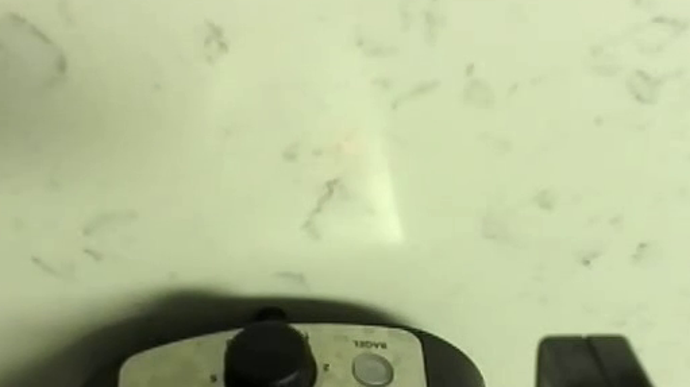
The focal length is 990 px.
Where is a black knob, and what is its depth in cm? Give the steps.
Location: (268, 356)
Edges: (224, 366), (316, 366)
Size in pixels = 316 - 224 = 92 px
Real size ≈ 2.8 cm
Distance from the camera = focal length * real size / size in pixels = 990 * 2.8 / 92 = 30.1 cm
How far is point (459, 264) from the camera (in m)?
0.348
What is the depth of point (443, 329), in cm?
37.5
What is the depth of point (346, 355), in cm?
32.5
